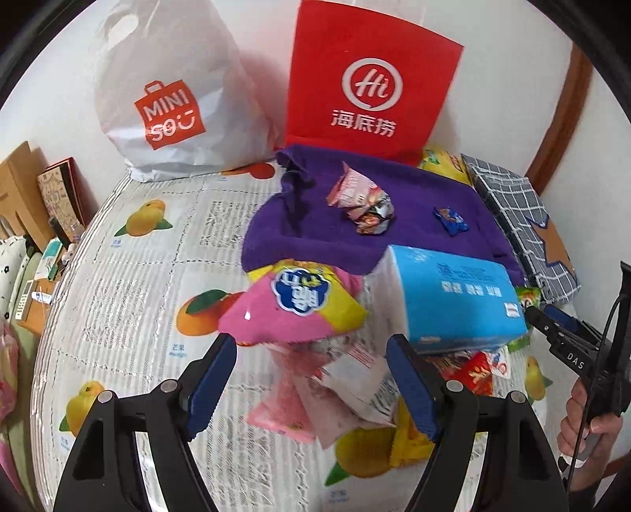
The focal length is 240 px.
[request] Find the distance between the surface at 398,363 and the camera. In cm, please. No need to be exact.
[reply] 10 centimeters
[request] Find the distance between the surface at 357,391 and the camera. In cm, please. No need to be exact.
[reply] 14 centimeters
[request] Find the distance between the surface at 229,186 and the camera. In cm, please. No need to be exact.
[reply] 31 centimeters
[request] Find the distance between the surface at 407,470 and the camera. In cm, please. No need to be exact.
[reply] 13 centimeters
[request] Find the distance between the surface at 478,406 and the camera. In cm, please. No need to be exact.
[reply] 6 centimeters
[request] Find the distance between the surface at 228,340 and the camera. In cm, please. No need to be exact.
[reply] 10 centimeters
